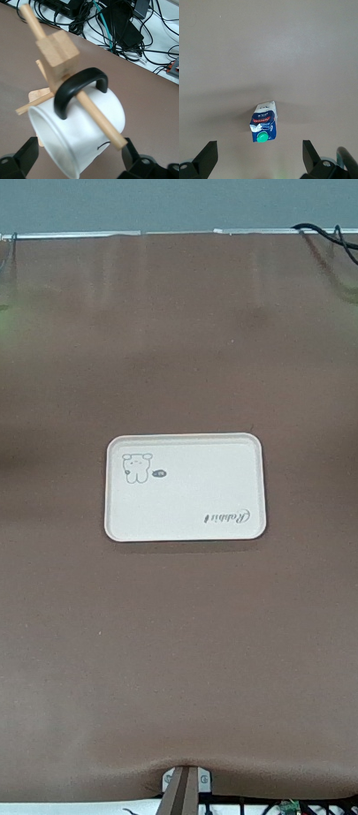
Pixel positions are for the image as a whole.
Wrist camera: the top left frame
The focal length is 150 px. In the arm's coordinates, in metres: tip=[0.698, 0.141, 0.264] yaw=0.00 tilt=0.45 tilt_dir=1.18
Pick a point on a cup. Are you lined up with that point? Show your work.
Cup: pixel (80, 130)
Spot straight below the gripper: (80, 145)
Offset right in the picture: about -0.003 m
Offset up in the picture: about 0.015 m
Picture right, in the arm's axes = (cos(yaw), sin(yaw)) = (cos(0.00), sin(0.00)) = (1.000, 0.000)
Picture up, in the arm's axes = (-sin(yaw), cos(yaw)) = (0.000, 1.000)
Move = offset right * picture right + offset up * picture up = -0.003 * (1.000, 0.000) + 0.015 * (0.000, 1.000) = (-0.003, 0.015) m
Target = tip + move = (0.698, 0.141) + (-0.003, 0.015) = (0.695, 0.156) m
Length of the move = sqrt((-0.003)^2 + 0.015^2) = 0.015 m
Lined up (within 0.02 m)? 0.015 < 0.02, so yes
